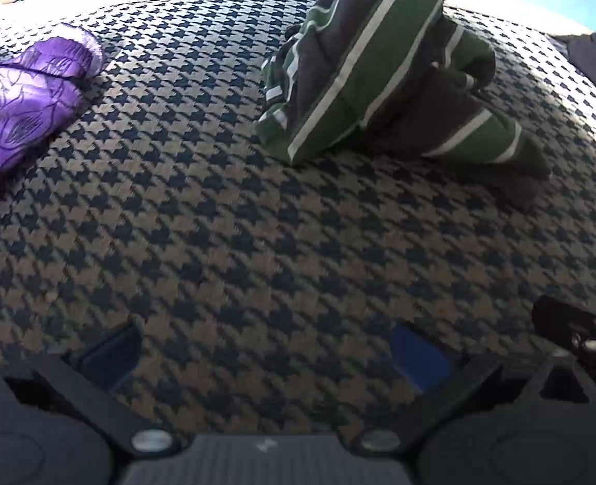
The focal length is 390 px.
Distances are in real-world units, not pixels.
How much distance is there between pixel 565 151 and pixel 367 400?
0.919 ft

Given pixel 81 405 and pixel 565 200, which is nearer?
pixel 81 405

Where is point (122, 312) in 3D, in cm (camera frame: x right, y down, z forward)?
(-9.2, 3.7, 18.5)

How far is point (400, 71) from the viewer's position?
22.1 cm

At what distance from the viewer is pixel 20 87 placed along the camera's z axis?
241mm

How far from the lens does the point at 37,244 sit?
0.204 m

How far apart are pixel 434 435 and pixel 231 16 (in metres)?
0.425

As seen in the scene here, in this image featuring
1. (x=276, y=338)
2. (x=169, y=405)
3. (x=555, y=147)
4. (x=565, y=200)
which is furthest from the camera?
(x=555, y=147)

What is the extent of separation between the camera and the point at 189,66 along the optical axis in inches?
12.30

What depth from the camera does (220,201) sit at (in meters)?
0.230

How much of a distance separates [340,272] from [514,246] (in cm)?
11.7

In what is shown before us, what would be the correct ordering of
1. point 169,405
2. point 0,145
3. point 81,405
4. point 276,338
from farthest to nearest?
1. point 0,145
2. point 276,338
3. point 169,405
4. point 81,405

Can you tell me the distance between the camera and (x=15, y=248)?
19.9 centimetres

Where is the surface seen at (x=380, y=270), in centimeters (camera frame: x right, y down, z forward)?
(4.4, 1.5, 20.3)

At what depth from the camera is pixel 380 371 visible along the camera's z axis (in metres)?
0.173

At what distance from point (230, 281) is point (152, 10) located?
0.380 m

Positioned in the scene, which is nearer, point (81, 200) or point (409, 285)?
point (409, 285)

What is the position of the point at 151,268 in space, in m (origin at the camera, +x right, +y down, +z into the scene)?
(-0.080, 0.015, 0.202)

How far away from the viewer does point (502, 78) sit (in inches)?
12.83

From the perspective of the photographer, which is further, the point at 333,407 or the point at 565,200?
the point at 565,200

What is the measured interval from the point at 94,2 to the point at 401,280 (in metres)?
0.514

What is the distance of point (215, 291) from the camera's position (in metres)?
0.195

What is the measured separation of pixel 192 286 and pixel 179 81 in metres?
0.199
